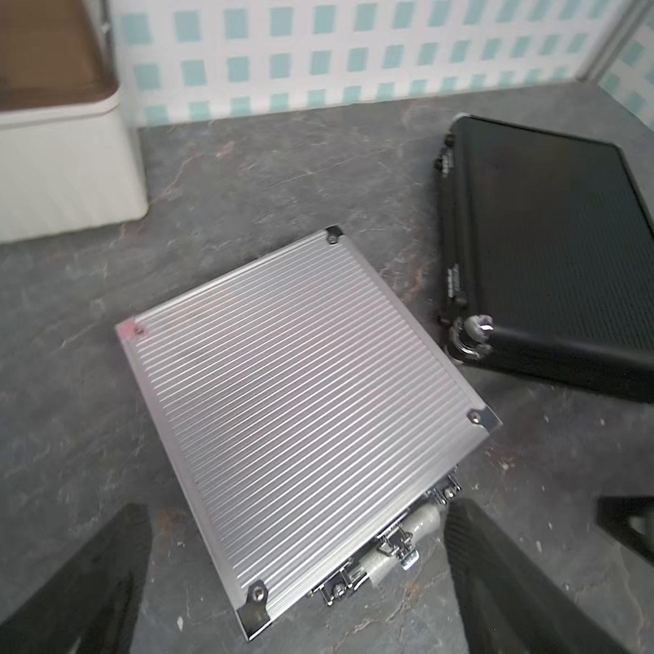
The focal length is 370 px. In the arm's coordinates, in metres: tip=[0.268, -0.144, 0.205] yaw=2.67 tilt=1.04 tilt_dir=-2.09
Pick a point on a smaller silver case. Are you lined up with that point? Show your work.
Smaller silver case: pixel (294, 385)
Where the gripper would land if lowered vertically: (277, 547)
Error right in the picture ~ 0.009 m
Error up in the picture ~ 0.090 m
Picture right, in the arm's axes = (cos(yaw), sin(yaw)) = (cos(2.67), sin(2.67)) = (-0.891, 0.454)
Picture up, in the arm's axes = (-sin(yaw), cos(yaw)) = (-0.454, -0.891)
Move = error right * picture right + error up * picture up = 0.009 * (-0.891, 0.454) + 0.090 * (-0.454, -0.891) = (-0.049, -0.076) m
New position = tip + move = (0.268, -0.144) + (-0.049, -0.076) = (0.219, -0.220) m
Distance to move = sqrt((-0.049)**2 + (-0.076)**2) = 0.090 m
Lined up (within 0.02 m)? 0.090 >= 0.02, so no
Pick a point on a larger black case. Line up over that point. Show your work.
Larger black case: pixel (561, 249)
Where the gripper would land if lowered vertically: (277, 547)
Error right in the picture ~ 0.258 m
Error up in the picture ~ 0.225 m
Picture right, in the arm's axes = (cos(yaw), sin(yaw)) = (cos(2.67), sin(2.67)) = (-0.891, 0.454)
Picture up, in the arm's axes = (-sin(yaw), cos(yaw)) = (-0.454, -0.891)
Move = error right * picture right + error up * picture up = 0.258 * (-0.891, 0.454) + 0.225 * (-0.454, -0.891) = (-0.332, -0.083) m
New position = tip + move = (0.268, -0.144) + (-0.332, -0.083) = (-0.064, -0.227) m
Distance to move = sqrt((-0.332)**2 + (-0.083)**2) = 0.342 m
Lined up already (within 0.02 m)? 0.342 >= 0.02, so no
